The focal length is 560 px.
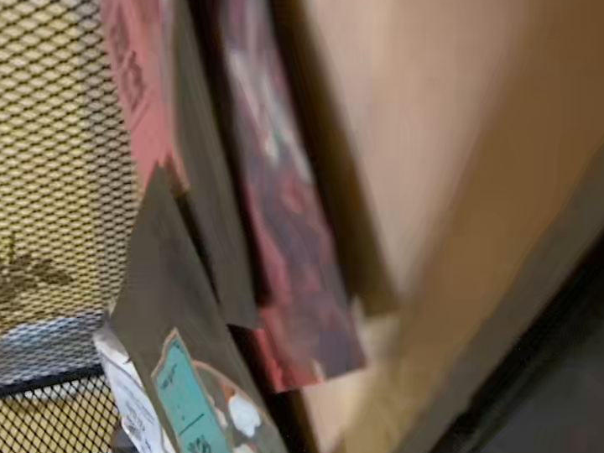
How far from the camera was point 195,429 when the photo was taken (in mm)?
128

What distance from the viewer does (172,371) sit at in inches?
5.22

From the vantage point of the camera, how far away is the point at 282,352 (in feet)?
0.321

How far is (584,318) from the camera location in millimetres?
57
